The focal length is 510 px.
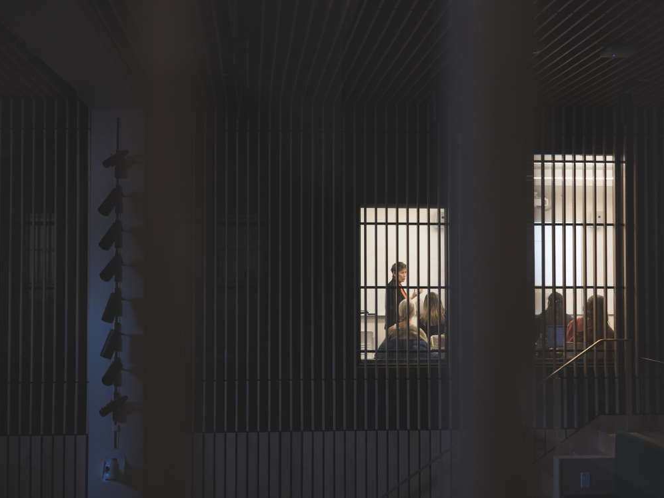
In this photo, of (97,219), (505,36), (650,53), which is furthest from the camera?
(97,219)

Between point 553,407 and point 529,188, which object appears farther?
point 553,407

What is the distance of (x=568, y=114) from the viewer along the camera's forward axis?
438cm

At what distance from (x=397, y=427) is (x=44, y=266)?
10.4ft

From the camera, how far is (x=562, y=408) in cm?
429

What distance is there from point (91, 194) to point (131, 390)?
1.57 m

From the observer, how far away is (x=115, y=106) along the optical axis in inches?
149

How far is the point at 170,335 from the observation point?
0.43 meters

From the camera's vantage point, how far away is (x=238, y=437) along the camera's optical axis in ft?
13.5

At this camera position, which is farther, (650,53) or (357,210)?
(357,210)

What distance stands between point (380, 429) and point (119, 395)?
2108mm

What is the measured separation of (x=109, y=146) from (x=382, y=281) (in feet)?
8.11

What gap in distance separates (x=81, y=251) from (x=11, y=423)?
1.48m

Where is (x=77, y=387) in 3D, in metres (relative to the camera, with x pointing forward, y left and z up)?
(4.00, 2.03, -1.10)

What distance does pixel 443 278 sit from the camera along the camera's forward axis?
434 cm

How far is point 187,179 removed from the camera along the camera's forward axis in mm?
454

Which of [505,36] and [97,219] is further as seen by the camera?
[97,219]

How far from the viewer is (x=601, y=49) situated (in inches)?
123

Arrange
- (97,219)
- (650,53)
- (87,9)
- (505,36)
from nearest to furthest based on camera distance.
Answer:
(505,36), (87,9), (650,53), (97,219)

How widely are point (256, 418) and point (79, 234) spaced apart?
206 centimetres

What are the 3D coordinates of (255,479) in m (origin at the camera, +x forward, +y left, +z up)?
(4.09, 0.62, -1.87)

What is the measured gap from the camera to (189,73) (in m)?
0.45

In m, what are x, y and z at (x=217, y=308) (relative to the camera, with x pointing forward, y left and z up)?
(4.18, 0.95, -0.49)
